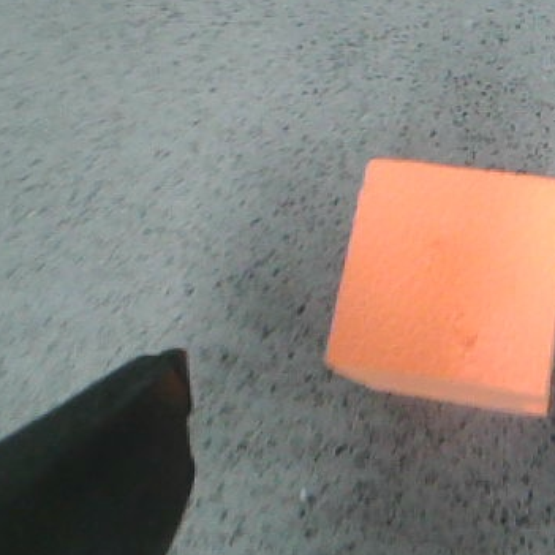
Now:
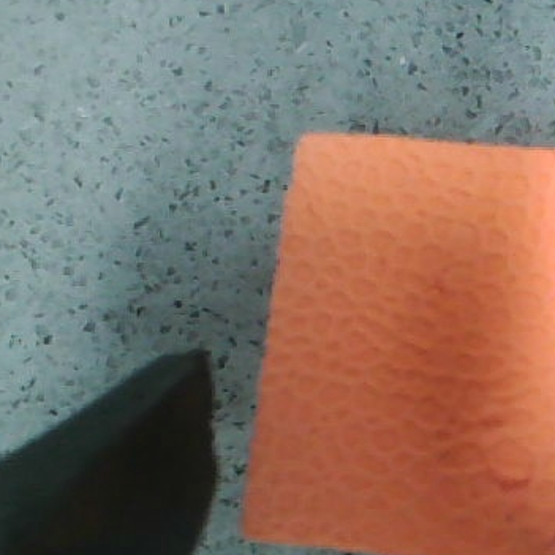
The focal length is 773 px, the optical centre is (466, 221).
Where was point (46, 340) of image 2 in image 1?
[190, 292]
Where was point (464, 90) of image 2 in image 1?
[464, 148]
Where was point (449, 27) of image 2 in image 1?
[458, 109]
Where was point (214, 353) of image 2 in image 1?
[296, 304]
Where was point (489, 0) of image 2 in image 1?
[484, 94]
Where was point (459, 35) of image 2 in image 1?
[464, 114]
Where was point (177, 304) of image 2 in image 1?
[275, 273]
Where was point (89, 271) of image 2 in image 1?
[221, 249]
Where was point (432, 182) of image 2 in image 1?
[436, 192]
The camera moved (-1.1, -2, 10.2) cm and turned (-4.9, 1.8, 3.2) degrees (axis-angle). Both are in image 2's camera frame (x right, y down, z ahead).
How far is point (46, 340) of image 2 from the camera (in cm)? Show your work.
Same point in image 1: (190, 292)
Lens distortion: small
Without the rotation = (190, 292) rotated by (4.9, -1.8, -3.2) degrees = (166, 242)
Disparity in x = 166 - 46 = 120 px
Pixels from centre = 166 - 466 = -300 px
Depth = (focal length · move right - pixels from centre · move ahead) / disparity = (773 · (-1.1) - (-300) · 10.2) / 120 = (-850.3 - (-3060)) / 120 = 2209.7 / 120 = 18.4 cm
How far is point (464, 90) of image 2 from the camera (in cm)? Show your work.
Same point in image 1: (464, 148)
Lens distortion: small
Without the rotation = (464, 148) rotated by (4.9, -1.8, -3.2) degrees = (434, 81)
Disparity in x = 434 - 464 = -30 px
Pixels from centre = 434 - 466 = -32 px
Depth = (focal length · move right - pixels from centre · move ahead) / disparity = (773 · (-1.1) - (-32) · 10.2) / (-30) = (-850.3 - (-326.4)) / (-30) = -523.9 / (-30) = 17.5 cm
